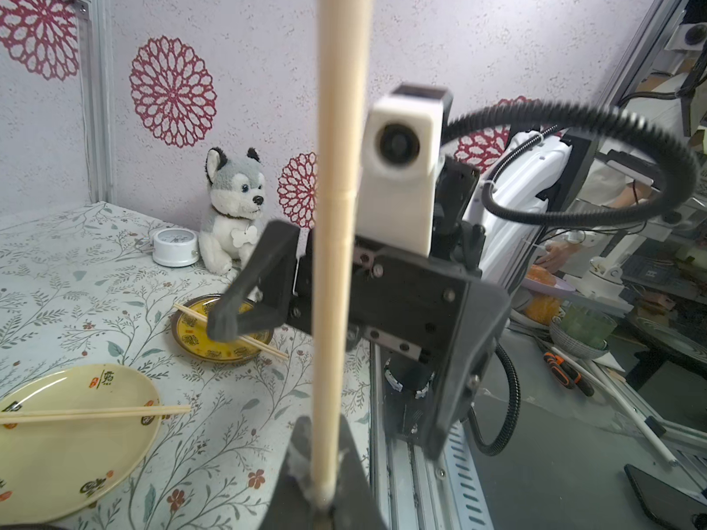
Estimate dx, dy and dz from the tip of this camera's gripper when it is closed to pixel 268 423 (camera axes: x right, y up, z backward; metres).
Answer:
(-0.096, -0.130, -0.257)

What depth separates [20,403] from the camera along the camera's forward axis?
0.885ft

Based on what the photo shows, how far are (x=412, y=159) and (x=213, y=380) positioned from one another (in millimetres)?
368

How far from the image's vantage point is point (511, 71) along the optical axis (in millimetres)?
592

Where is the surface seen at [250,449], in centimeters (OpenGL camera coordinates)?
(-11.5, -19.0, -32.0)

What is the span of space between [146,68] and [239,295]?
2.593 feet

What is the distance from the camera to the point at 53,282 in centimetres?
43.0

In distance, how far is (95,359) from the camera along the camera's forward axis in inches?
13.67

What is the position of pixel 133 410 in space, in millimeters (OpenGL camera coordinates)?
(-234, -144, -296)

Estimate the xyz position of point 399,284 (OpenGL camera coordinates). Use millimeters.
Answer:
(24, -10, -165)

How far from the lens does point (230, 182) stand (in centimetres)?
52.6

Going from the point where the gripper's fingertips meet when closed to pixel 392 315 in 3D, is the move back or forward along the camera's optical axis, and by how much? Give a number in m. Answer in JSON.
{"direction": "forward", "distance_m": 0.076}

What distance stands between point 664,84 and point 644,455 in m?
0.575

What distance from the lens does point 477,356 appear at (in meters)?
0.135

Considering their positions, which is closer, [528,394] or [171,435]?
[171,435]

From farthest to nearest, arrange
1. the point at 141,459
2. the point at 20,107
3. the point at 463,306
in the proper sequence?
the point at 20,107 > the point at 141,459 > the point at 463,306

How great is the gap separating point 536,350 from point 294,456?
0.799 meters

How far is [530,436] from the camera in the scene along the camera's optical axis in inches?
19.07

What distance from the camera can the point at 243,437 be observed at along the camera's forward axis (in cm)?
32.7

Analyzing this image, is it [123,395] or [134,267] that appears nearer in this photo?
[123,395]

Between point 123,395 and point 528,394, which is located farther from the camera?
point 528,394

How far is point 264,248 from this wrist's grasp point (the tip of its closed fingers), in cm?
9.1

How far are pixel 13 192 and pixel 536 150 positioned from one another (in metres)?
0.907

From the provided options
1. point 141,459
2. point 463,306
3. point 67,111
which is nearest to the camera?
point 463,306

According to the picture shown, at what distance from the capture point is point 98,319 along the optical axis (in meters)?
0.399

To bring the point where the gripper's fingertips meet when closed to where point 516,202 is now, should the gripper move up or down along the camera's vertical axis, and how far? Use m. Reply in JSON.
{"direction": "up", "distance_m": 0.109}

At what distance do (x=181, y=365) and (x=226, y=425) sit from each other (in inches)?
4.23
